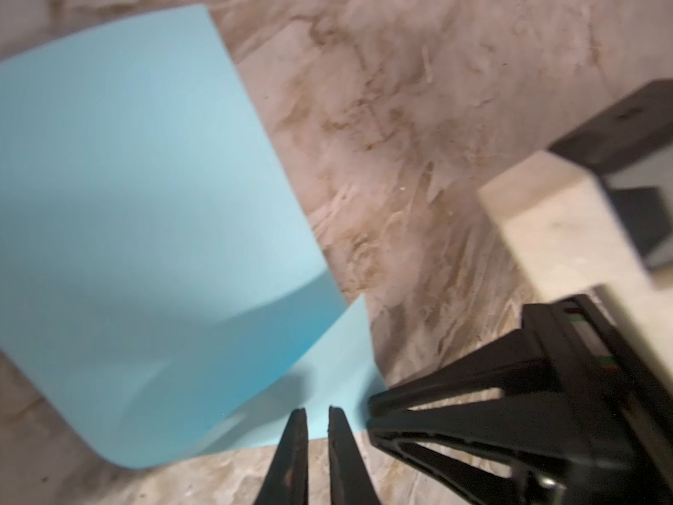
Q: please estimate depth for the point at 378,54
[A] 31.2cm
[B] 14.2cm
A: B
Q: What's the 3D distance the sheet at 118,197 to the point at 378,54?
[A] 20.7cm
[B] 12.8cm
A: B
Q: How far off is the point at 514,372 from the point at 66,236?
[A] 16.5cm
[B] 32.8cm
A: A
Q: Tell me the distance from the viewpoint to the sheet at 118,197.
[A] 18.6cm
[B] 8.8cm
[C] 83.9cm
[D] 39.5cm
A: B
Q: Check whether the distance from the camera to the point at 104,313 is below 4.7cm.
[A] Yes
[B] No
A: B
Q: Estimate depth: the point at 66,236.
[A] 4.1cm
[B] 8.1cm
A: B
